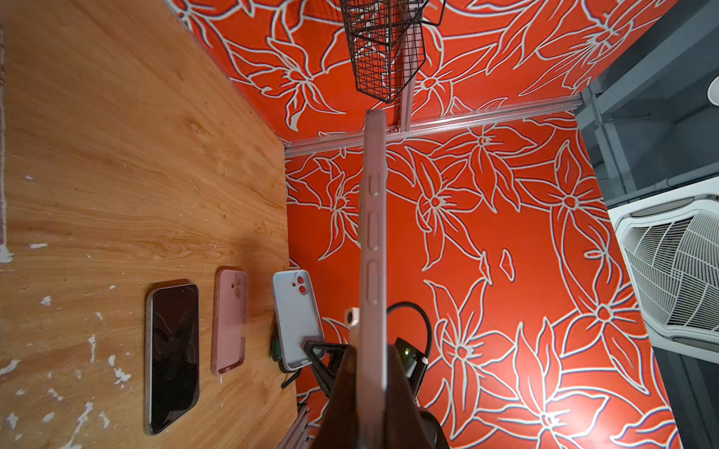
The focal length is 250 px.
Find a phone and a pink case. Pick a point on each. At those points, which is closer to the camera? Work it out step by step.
Phone: pixel (173, 303), depth ≈ 31.5 cm
Pink case: pixel (230, 279), depth ≈ 44.1 cm
Comparison: 31.5 < 44.1
Closer: phone
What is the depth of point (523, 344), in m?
0.683
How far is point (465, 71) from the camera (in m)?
0.631
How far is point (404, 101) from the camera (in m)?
0.679
